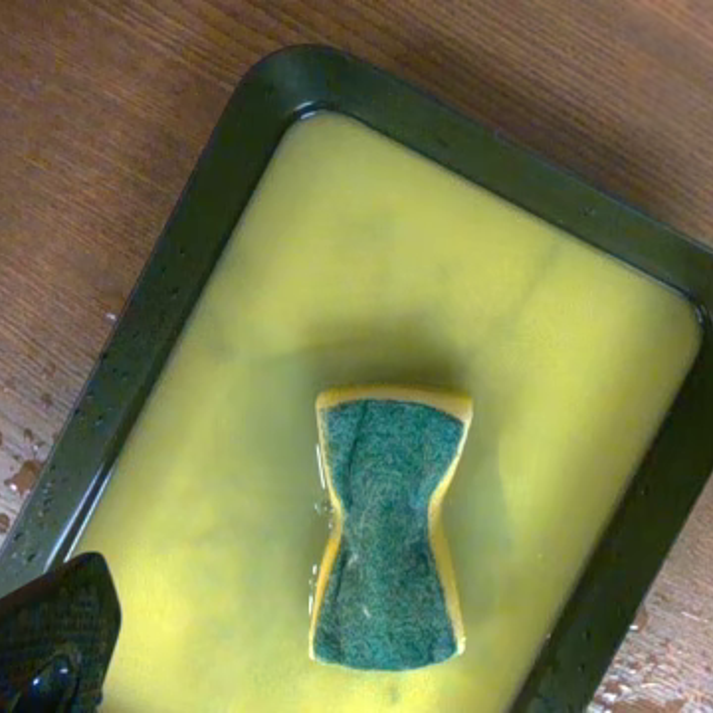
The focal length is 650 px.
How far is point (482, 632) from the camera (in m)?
0.243
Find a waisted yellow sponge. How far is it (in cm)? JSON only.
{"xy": [389, 525], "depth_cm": 21.2}
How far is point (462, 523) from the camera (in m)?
0.242
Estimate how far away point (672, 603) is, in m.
0.247
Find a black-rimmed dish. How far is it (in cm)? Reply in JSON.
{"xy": [179, 298], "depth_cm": 22.2}
